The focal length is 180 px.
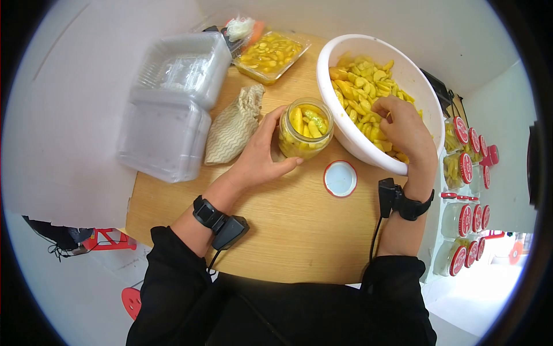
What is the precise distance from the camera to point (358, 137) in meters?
0.223

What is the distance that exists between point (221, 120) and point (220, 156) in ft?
0.242

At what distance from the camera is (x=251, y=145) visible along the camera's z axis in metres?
0.275

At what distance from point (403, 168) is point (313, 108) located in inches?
6.77

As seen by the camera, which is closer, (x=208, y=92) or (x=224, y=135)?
(x=208, y=92)

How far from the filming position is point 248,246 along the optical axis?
0.308 m

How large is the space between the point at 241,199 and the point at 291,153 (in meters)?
0.126

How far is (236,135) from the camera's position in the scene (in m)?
0.314

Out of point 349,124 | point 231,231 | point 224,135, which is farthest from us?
point 224,135

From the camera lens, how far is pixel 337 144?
1.129ft

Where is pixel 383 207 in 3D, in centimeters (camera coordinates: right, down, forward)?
(19.7, 7.2, 26.2)

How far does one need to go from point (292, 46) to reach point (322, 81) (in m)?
0.199

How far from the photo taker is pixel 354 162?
1.123 feet

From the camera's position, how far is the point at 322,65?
0.249 meters

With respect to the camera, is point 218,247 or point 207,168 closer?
point 218,247

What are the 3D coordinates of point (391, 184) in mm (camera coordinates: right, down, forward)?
(201, 30, 247)

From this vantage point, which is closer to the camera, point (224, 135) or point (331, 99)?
point (331, 99)

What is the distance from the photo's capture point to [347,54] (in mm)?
310

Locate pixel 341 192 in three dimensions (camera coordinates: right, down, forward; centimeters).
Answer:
(13.9, 5.2, 32.8)

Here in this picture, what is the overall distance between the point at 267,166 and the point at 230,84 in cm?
23.2

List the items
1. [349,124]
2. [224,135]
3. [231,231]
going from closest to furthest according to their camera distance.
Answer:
1. [349,124]
2. [231,231]
3. [224,135]

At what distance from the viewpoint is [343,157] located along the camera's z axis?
343 millimetres

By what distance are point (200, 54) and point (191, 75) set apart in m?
0.052
